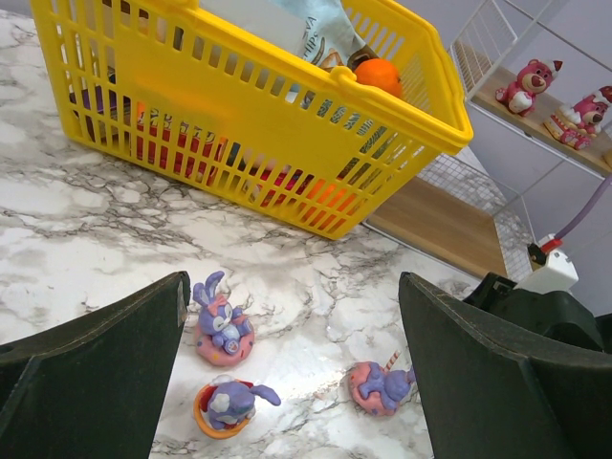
How far must the end effector move forward until its tips are level with the pink toy @ (536, 76)? 32.9 centimetres
In this image, how far are the gripper's fingertips from the pink-and-purple toy @ (226, 334)? 24.6 centimetres
teleop check: sideways distance from claw to the pink toy @ (536, 76)? 26.9 centimetres right
